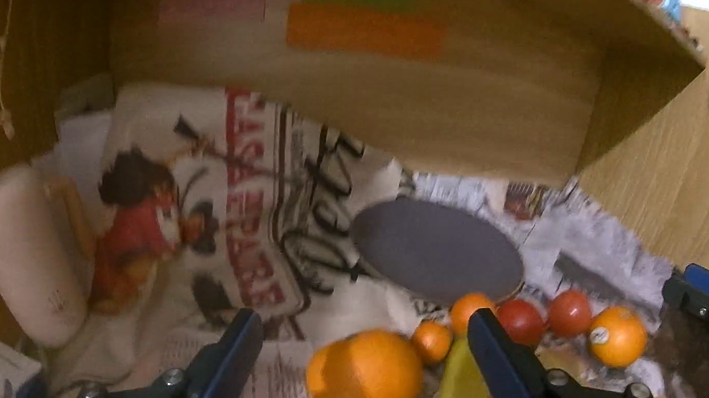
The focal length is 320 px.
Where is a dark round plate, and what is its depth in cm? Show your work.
Location: (435, 251)
Endpoints: (350, 225), (524, 280)
Apparent span = √((524 − 350)² + (280 − 225)²) = 182 px
Actual span ≈ 19.0 cm
Depth = focal length × actual span / apparent span = 320 × 19.0 / 182 = 33.4 cm
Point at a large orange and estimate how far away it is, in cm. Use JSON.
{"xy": [364, 385], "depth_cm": 14.5}
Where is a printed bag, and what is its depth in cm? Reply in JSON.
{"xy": [200, 216], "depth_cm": 28.4}
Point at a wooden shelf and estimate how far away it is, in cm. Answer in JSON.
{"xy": [366, 92], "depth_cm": 38.9}
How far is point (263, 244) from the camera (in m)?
0.32
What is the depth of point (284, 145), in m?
0.29
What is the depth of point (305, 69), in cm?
36.0
